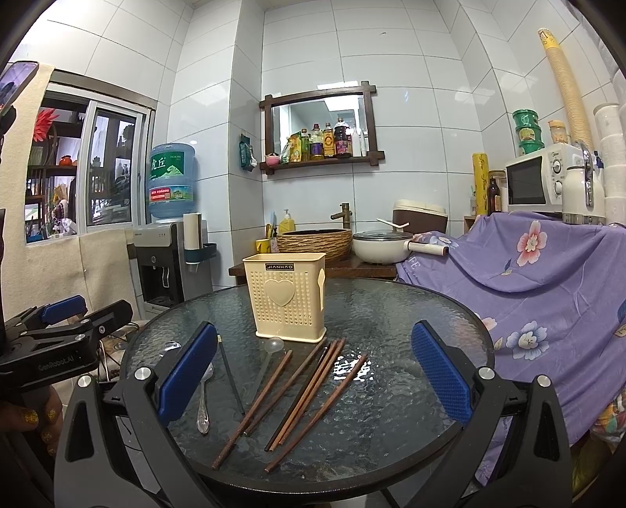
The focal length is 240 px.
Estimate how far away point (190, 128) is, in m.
1.164
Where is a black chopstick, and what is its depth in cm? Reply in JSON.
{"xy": [230, 375], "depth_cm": 31.5}
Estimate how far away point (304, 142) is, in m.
1.346
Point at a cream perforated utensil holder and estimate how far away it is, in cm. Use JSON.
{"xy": [288, 295], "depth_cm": 41.3}
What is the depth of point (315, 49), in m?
1.280
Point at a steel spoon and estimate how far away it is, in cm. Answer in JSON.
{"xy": [204, 399], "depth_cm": 25.4}
